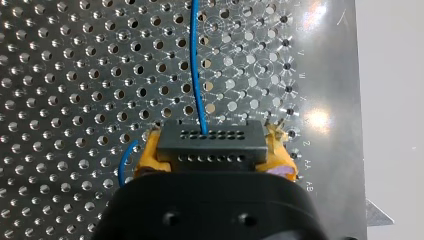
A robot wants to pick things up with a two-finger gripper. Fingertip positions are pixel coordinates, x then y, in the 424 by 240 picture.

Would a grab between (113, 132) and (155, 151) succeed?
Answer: Yes

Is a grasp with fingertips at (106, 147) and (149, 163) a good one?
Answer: Yes

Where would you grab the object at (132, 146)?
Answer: [[113, 148], [141, 161]]

